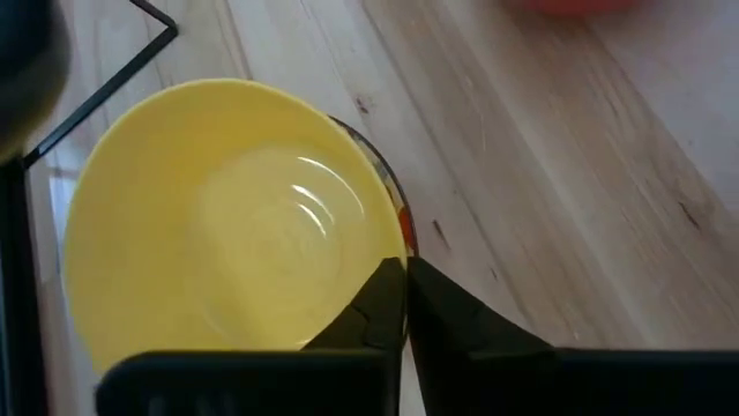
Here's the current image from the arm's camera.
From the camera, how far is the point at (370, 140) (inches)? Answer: ~7.5 in
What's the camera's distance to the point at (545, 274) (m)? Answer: ~0.149 m
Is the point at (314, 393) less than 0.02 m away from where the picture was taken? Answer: nope
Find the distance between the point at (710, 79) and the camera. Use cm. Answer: ~13.5 cm
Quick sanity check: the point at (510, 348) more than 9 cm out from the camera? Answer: nope
